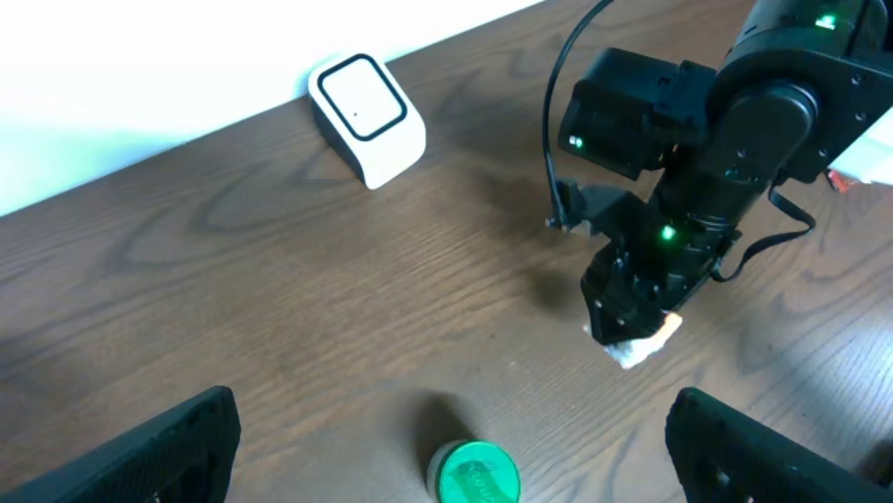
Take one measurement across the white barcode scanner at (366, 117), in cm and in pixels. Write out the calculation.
Real size ≈ 13.8 cm
Edge pixels: (328, 63), (403, 170)
Apparent size = √((403 - 328)² + (170 - 63)²) = 131 px
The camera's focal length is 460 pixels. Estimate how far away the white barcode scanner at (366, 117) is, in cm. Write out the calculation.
Distance = focal length · real size / apparent size = 460 · 13.8 / 131 = 48.5 cm
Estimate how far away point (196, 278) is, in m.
0.458
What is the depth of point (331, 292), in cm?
47.5
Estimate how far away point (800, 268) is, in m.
0.588
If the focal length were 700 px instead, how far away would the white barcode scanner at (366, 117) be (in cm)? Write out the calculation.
Distance = focal length · real size / apparent size = 700 · 13.8 / 131 = 73.7 cm
